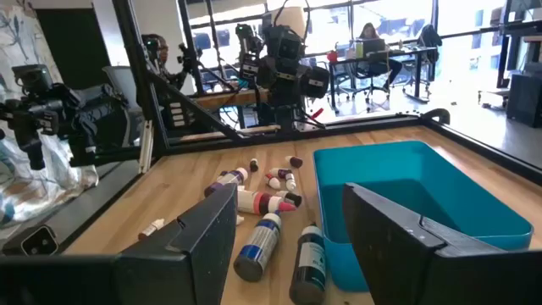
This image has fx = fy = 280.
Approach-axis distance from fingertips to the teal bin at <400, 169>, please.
Roughly 33.4 centimeters ahead of the tips.
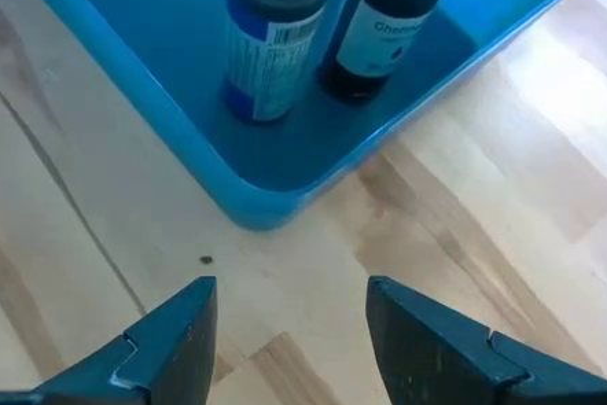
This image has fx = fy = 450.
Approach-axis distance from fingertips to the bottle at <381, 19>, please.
Roughly 8.8 centimeters ahead of the tips.
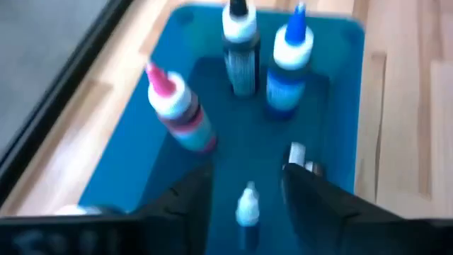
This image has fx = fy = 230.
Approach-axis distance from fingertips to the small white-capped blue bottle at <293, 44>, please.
Roughly 9.6 centimeters ahead of the tips.
